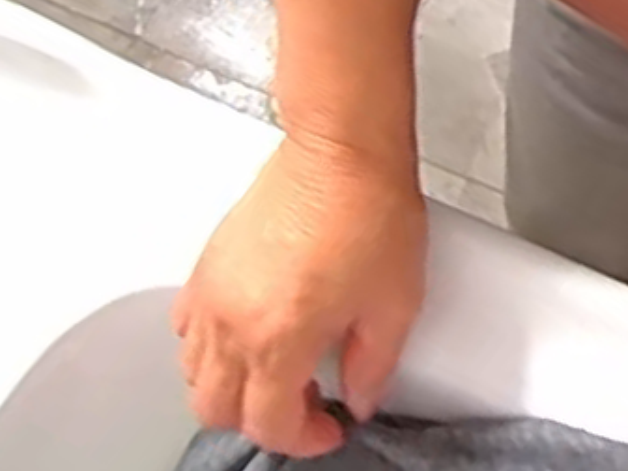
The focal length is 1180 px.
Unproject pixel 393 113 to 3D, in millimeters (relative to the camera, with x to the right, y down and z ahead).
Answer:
(30, -46, 449)

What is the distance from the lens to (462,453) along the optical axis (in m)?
0.487

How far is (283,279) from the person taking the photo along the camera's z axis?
456 mm

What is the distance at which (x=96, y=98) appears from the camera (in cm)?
57.1

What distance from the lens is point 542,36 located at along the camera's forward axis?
619 mm

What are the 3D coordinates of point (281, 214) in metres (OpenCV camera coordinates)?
(-0.012, -0.009, 0.469)

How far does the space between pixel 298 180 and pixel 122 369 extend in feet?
0.474

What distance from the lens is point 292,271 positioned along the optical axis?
1.491 feet

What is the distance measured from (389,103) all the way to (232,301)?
0.096 meters

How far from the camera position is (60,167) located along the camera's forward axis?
588 mm

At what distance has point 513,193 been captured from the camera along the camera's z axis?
0.767m

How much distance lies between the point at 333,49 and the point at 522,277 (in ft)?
0.399

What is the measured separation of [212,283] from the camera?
47.9cm

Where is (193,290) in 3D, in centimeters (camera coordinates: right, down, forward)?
(-4.6, 2.1, 49.3)

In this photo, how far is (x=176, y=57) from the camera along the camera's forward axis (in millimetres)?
1508
